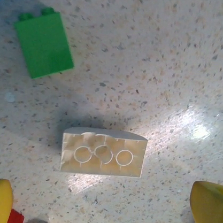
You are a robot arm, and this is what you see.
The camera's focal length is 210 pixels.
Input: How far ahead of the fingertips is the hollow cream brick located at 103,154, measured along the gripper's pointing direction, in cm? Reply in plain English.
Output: Something like 5.9 centimetres.
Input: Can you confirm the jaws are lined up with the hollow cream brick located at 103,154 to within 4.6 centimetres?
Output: yes
